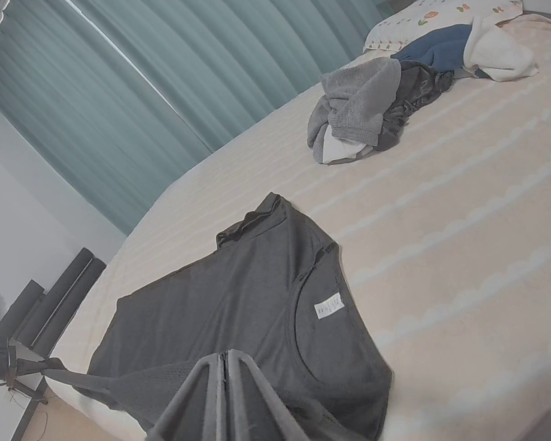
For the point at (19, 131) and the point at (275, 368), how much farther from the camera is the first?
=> ~1.33 m
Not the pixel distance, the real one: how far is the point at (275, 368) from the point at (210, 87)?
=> ~1.74 m
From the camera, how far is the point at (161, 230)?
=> ~0.86 m
